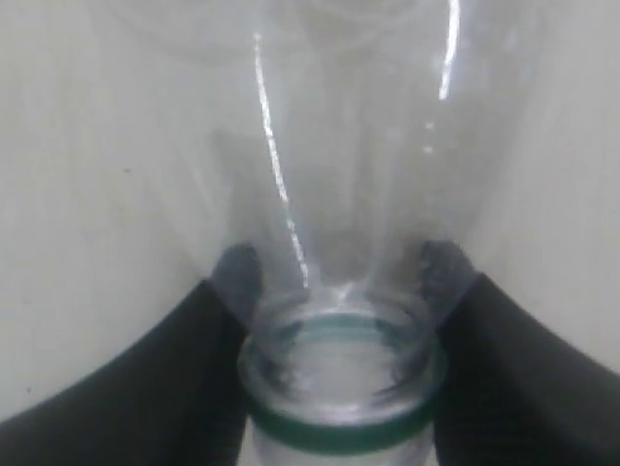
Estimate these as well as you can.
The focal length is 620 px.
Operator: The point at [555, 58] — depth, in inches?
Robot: 4.4 in
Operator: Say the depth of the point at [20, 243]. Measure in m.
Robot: 0.123 m
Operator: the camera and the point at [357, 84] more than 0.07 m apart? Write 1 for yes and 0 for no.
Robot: 1
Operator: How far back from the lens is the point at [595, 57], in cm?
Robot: 11.1 cm
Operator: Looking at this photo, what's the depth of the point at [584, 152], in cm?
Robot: 11.6 cm
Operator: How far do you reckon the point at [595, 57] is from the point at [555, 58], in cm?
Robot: 0.7 cm
